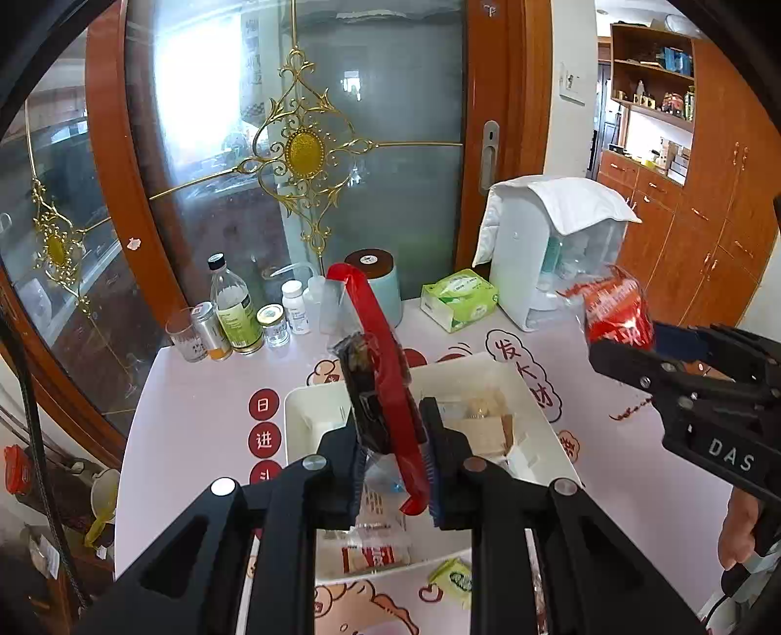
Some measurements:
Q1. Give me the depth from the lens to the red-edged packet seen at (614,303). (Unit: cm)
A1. 12.5 centimeters

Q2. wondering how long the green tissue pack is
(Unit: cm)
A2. 14.8 centimeters

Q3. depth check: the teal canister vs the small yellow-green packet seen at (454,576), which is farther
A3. The teal canister

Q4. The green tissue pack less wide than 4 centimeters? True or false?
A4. False

